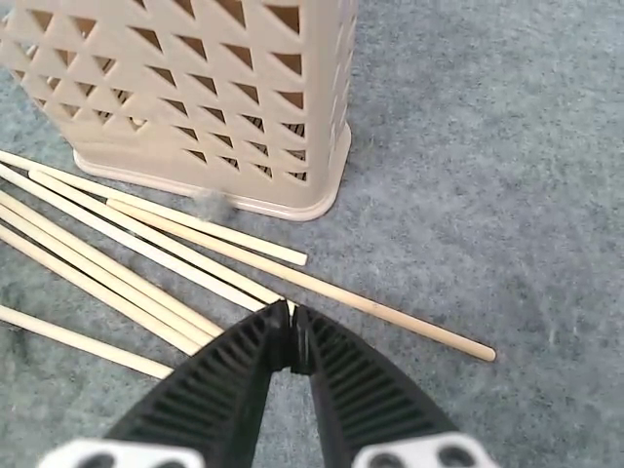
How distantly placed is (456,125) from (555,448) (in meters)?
0.159

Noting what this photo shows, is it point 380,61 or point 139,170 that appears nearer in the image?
point 139,170

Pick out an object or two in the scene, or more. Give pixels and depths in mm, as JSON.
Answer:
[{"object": "basket", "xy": [214, 88], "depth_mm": 153}, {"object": "loose chopsticks", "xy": [147, 253], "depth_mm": 205}]

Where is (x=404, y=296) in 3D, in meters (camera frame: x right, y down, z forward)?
(0.043, 0.030, 0.197)

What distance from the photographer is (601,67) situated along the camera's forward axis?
0.853ft

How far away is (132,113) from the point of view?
0.581 feet

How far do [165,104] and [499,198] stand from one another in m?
0.160

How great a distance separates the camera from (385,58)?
26.6 centimetres

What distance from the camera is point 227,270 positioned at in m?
0.200

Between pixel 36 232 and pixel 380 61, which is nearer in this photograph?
pixel 36 232

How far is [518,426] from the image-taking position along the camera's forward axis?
0.174 m

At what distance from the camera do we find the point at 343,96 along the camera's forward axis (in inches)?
7.68

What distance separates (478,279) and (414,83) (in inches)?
4.79

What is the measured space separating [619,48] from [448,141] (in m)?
0.136

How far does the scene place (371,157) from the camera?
232 mm

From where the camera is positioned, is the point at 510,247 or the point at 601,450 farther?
the point at 510,247

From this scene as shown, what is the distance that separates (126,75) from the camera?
158 millimetres

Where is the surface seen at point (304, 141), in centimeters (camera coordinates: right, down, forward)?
(-0.1, -3.3, 16.8)
